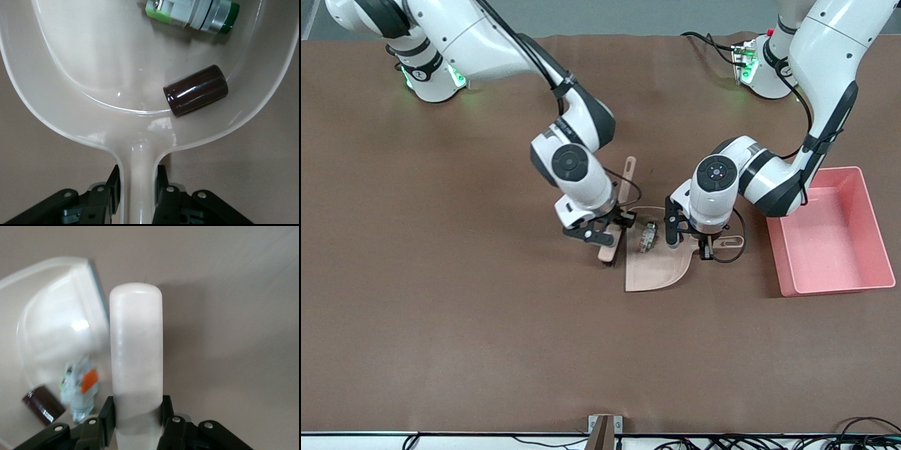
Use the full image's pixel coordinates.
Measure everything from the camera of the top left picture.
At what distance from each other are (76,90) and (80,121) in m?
0.044

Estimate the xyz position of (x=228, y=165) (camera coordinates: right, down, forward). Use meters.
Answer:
(0.087, 0.057, 0.201)

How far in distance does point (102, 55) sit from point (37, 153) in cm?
14.4

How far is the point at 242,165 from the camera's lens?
0.199 meters

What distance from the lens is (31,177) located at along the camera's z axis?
0.230 m

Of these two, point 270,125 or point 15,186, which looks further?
point 15,186

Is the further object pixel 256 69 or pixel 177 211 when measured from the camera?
pixel 256 69

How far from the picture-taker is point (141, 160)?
0.150 metres

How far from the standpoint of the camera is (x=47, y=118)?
0.468ft

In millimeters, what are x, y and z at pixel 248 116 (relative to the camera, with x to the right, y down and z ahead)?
(75, 2, 138)

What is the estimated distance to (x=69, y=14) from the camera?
17.8 centimetres

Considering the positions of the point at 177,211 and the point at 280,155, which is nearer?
the point at 177,211

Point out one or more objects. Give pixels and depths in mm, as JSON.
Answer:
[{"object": "dustpan", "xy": [93, 70], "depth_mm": 191}, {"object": "component", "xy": [191, 11], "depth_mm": 161}, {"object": "cylinder", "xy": [195, 89], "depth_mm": 175}]

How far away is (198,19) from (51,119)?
0.504 feet

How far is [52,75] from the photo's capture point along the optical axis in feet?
0.574

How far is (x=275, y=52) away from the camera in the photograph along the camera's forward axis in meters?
0.145

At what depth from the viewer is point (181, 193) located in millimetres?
122

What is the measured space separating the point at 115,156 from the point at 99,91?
0.080m
